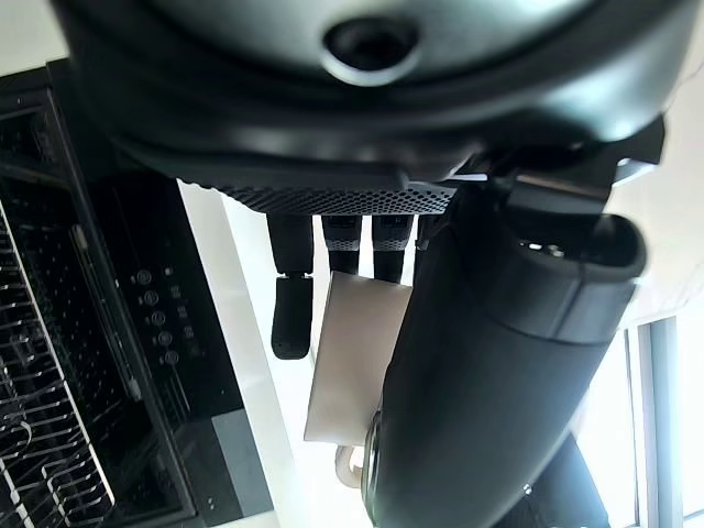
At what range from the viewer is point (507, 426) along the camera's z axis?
69 millimetres

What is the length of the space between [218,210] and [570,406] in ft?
1.22

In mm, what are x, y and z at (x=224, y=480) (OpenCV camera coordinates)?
(-189, 266, 443)

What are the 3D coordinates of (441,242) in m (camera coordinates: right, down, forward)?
(0.015, -0.007, 0.069)

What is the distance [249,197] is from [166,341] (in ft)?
1.32

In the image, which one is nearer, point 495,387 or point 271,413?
point 495,387

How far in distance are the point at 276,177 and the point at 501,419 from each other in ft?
0.22

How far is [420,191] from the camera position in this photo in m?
0.09

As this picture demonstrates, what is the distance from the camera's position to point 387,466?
8.8cm

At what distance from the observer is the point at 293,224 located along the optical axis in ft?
0.44

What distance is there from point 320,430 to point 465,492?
76mm

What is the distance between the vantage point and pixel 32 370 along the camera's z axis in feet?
1.32

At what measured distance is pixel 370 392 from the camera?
0.14 metres

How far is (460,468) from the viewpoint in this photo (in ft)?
0.25

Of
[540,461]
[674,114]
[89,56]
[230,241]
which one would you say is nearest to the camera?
[89,56]

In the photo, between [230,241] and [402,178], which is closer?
[402,178]

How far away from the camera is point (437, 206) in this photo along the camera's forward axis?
10.0 centimetres

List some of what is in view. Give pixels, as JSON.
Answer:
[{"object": "mug", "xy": [354, 358]}]
